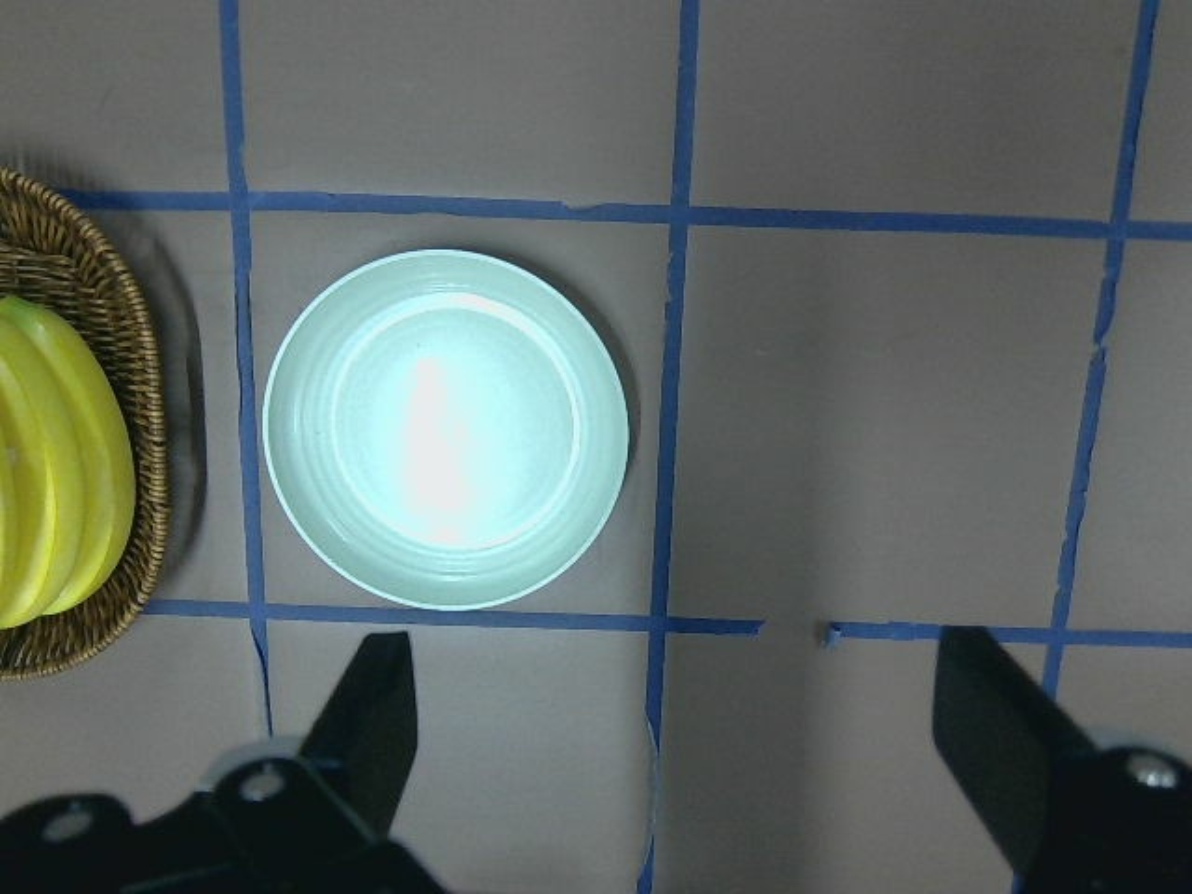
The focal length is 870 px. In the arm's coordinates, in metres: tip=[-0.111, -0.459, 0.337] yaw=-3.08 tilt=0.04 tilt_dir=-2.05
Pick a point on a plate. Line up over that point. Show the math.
Plate: pixel (444, 423)
Spot straight below the gripper: (633, 409)
Offset right in the picture ≈ -0.106 m
Offset up in the picture ≈ -0.006 m
Picture right, in the arm's axes = (cos(yaw), sin(yaw)) = (cos(-3.08), sin(-3.08)) = (-0.998, -0.062)
Picture up, in the arm's axes = (-sin(yaw), cos(yaw)) = (0.062, -0.998)
Move = offset right × picture right + offset up × picture up = -0.106 × (-0.998, -0.062) + (-0.006) × (0.062, -0.998) = (0.105, 0.013) m
Target = tip + move = (-0.111, -0.459) + (0.105, 0.013) = (-0.006, -0.446) m
Distance to move = √(0.105² + 0.013²) = 0.106 m
Lined up already (within 0.02 m)? 0.106 ≥ 0.02, so no
